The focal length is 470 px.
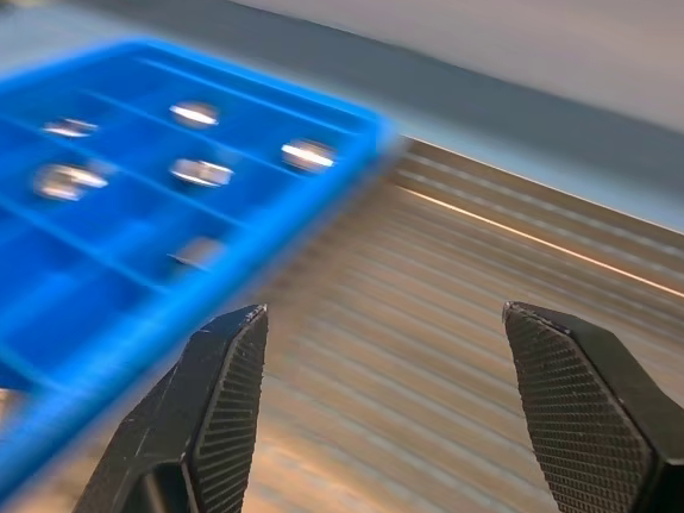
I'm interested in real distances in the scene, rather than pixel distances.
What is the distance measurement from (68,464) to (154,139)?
0.223 meters

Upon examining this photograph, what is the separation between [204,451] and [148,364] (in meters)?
0.136

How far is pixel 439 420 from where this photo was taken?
22.5cm

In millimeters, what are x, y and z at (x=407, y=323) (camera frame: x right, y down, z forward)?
(37, 38, 265)

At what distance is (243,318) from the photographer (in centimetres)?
9.0

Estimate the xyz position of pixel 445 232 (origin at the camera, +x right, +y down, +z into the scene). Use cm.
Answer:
(7.2, -1.6, 32.9)

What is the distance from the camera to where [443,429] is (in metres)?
0.222

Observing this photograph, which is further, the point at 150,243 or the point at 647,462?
the point at 150,243

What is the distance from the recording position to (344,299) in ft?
0.888

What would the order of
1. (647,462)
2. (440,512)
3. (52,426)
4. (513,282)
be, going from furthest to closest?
(513,282)
(440,512)
(52,426)
(647,462)

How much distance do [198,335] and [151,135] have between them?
278 mm

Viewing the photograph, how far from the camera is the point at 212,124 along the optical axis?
13.46 inches

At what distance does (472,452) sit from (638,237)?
0.198 meters

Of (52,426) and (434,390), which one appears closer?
(52,426)

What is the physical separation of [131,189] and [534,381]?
25.9 centimetres

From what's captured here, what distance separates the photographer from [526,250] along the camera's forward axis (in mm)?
327

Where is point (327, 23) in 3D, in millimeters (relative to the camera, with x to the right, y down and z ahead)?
(-19, -310, 627)

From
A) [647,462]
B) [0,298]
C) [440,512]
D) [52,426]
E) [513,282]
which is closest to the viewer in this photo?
[647,462]

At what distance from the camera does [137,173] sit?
0.292 meters

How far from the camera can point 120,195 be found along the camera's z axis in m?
0.277

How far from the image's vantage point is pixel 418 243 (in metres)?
0.316

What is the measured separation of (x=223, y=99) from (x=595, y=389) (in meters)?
0.327

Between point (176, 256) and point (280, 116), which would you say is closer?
point (176, 256)
